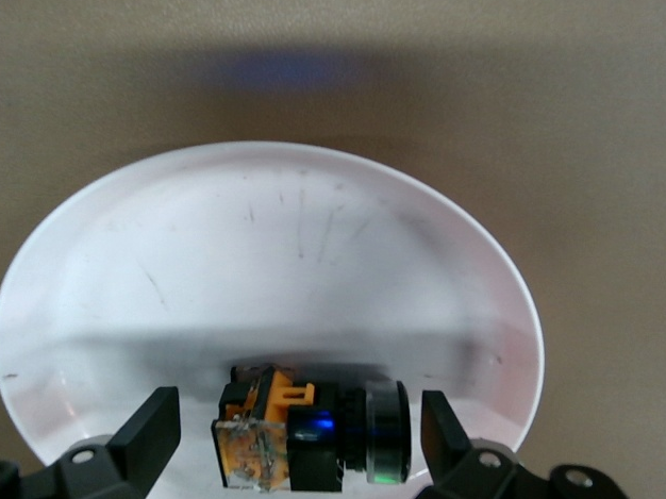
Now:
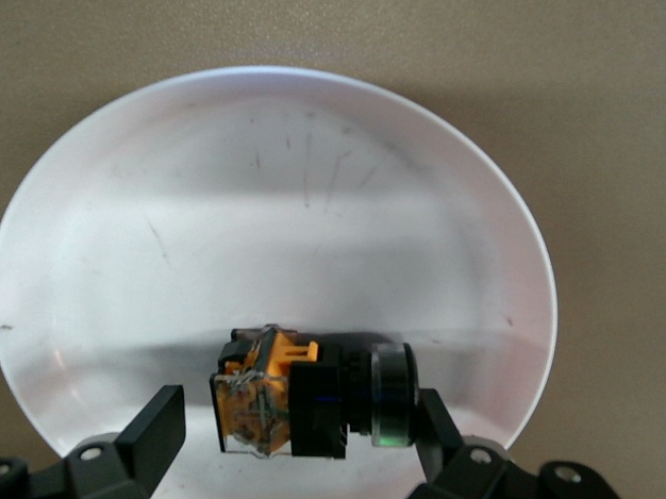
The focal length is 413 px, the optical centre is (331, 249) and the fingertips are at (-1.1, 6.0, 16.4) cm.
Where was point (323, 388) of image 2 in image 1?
[319, 429]
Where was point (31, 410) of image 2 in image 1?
[35, 441]
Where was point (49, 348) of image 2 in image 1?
[54, 389]
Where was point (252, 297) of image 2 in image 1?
[249, 338]
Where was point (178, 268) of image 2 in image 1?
[176, 313]
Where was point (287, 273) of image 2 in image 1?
[283, 317]
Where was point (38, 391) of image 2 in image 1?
[45, 428]
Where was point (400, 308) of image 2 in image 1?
[394, 345]
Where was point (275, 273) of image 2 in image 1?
[271, 317]
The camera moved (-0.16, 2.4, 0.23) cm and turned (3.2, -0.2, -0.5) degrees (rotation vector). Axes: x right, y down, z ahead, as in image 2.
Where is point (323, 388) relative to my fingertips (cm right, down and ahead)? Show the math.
Match in image 1: (319, 429)
Lens distortion: small
Without the rotation = (319, 429) rotated by (-3.2, 0.2, 0.5) degrees = (318, 457)
Parallax in y = 457 - 388 = 69 px
Pixels from centre = 457 - 249 = 208 px
Depth = (focal length · move down - pixels from centre · move ahead) / parallax = (413 · 2.4 - 208 · 0.23) / 69 = (991.2 - 47.84) / 69 = 943.36 / 69 = 13.7 cm
Right of the camera = (x - centre x) · depth / focal length = (323 - 331) · 13.7 / 413 = -0.3 cm
Down from the camera = (y - centre y) · depth / focal length = (388 - 249) · 13.7 / 413 = 4.6 cm
From the fingertips = (right, down, depth) - fingertips = (-0.3, 4.6, 13.7) - (-1.1, 6.0, 16.4) = (0.8, -1.4, -2.7) cm
Between the fingers? maybe
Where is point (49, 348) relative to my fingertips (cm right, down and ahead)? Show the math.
Match in image 1: (54, 389)
Lens distortion: small
Without the rotation = (54, 389) rotated by (-3.2, 0.2, 0.5) degrees = (49, 412)
Parallax in y = 412 - 348 = 64 px
Pixels from centre = 412 - 249 = 163 px
Depth = (focal length · move down - pixels from centre · move ahead) / parallax = (413 · 2.4 - 163 · 0.23) / 64 = (991.2 - 37.49) / 64 = 953.71 / 64 = 14.9 cm
Right of the camera = (x - centre x) · depth / focal length = (49 - 331) · 14.9 / 413 = -10.2 cm
Down from the camera = (y - centre y) · depth / focal length = (348 - 249) · 14.9 / 413 = 3.6 cm
From the fingertips = (right, down, depth) - fingertips = (-10.2, 3.6, 14.9) - (-1.1, 6.0, 16.4) = (-9.1, -2.4, -1.5) cm
Between the fingers? no
